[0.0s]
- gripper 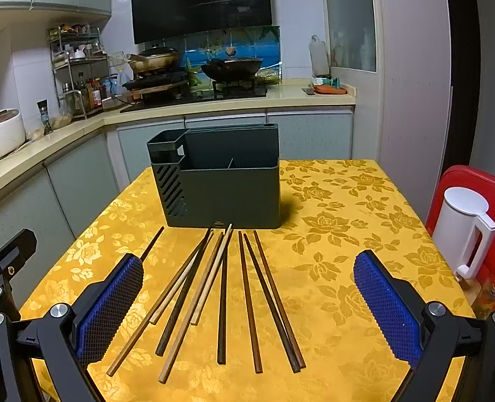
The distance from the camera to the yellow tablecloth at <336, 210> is 47.4 cm.
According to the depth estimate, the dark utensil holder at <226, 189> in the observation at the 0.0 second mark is 41.5 cm from the camera.
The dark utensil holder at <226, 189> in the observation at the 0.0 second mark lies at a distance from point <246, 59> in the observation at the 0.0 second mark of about 96.8 cm.
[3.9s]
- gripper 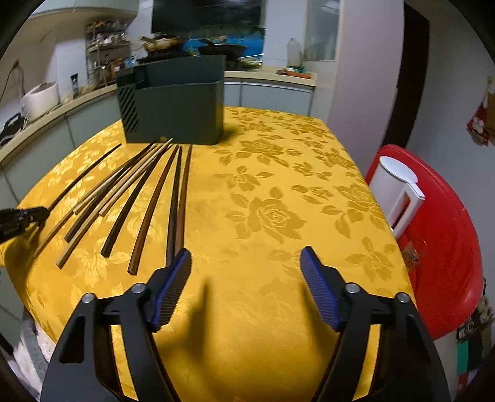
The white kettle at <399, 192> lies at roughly 37.6 cm from the camera.
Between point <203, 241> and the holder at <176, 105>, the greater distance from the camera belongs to the holder at <176, 105>.
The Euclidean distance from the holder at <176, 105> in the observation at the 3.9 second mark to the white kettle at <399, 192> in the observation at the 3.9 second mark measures 54.4 cm.
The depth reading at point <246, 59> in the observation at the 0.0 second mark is 112.4 cm.
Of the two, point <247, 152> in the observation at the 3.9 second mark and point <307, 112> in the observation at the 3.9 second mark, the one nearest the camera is point <247, 152> in the observation at the 3.9 second mark.
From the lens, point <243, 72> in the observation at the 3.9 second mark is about 81.4 cm away.
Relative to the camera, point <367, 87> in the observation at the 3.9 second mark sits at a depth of 57.1 cm.
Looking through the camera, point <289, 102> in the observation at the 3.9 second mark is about 90.8 cm away.
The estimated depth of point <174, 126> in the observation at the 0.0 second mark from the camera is 111.7 cm.
